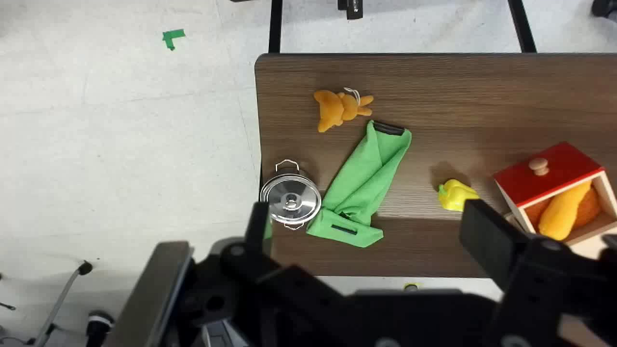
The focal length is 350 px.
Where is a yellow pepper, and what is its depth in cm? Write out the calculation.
Pixel: (455, 193)
Edge pixels: (441, 204), (466, 186)
Size in the image = √((466 - 441)² + (204 - 186)²) = 31 px
Physical size ≈ 5.1 cm
Depth = focal length × physical size / size in the image = 350 × 5.1 / 31 = 57.6 cm
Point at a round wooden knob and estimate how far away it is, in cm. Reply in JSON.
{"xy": [538, 164], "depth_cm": 55.0}
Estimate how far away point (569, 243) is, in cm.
56.7
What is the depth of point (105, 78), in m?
1.241
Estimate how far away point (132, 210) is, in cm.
157.5
